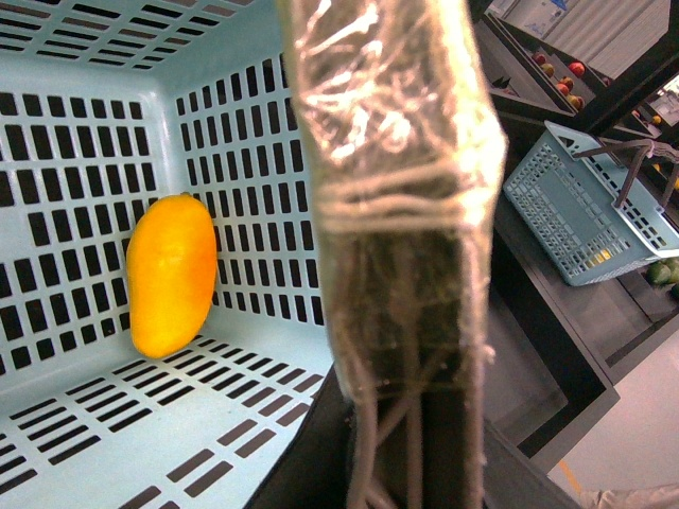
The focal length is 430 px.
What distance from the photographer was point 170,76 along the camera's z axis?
0.951 feet

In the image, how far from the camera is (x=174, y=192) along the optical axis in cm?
31.7

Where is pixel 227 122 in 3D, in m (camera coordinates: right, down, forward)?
(-0.074, -0.092, 0.282)

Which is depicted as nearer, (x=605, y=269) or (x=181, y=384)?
(x=181, y=384)

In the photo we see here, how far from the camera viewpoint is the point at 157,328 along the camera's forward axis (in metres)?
0.296

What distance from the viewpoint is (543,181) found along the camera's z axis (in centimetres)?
119.8

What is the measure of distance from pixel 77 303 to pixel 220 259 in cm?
9.8

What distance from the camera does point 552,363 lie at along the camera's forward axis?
752mm

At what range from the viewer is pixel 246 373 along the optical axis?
0.272 meters

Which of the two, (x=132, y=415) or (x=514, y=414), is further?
(x=514, y=414)

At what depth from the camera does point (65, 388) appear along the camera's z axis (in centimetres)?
26.8

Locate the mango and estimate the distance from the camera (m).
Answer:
(169, 274), 0.288 m

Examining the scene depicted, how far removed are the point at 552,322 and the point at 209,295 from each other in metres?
0.661

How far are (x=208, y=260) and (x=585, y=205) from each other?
3.497ft

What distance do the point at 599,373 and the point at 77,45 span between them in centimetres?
80.9

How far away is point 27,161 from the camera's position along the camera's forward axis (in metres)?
0.250

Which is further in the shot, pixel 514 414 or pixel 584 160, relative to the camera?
pixel 584 160

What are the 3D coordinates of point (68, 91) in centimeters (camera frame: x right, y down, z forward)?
(-17.1, -10.6, 26.5)
